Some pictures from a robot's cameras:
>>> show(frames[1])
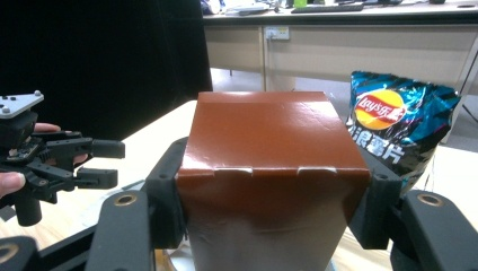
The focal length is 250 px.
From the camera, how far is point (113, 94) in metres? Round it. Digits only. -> 1.4
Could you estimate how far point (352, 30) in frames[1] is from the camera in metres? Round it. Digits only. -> 1.4
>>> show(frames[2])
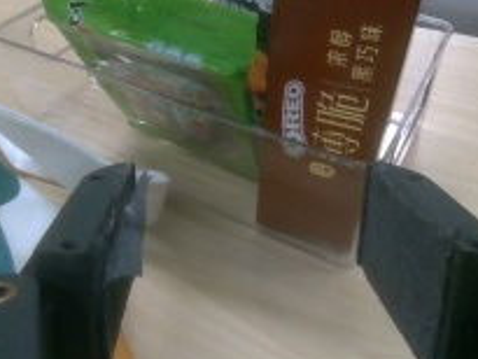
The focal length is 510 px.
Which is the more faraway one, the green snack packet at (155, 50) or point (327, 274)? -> point (327, 274)
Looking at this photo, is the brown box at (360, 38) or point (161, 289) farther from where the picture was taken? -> point (161, 289)
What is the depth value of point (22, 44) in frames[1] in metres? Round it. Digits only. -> 1.0
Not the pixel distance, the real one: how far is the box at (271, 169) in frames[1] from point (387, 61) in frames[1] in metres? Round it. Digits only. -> 1.7
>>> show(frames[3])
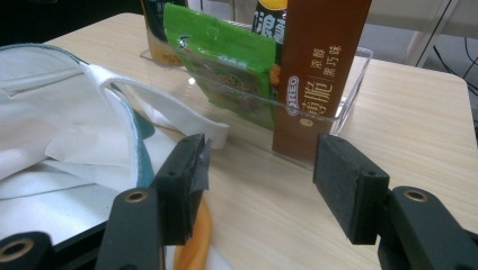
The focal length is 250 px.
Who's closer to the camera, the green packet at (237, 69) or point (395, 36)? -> green packet at (237, 69)
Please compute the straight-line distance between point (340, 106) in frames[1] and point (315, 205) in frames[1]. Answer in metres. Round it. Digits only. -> 2.2
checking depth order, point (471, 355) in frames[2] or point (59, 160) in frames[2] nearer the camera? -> point (471, 355) in frames[2]
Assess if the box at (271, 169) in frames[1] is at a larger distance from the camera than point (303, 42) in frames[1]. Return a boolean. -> False
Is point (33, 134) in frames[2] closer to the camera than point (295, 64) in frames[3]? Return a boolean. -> True
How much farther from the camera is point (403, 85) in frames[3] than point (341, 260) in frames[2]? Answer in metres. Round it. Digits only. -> 0.1
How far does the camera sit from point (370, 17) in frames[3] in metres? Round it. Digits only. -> 1.4
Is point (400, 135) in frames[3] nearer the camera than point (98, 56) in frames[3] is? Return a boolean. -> True
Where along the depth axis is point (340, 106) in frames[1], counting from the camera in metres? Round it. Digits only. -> 2.0
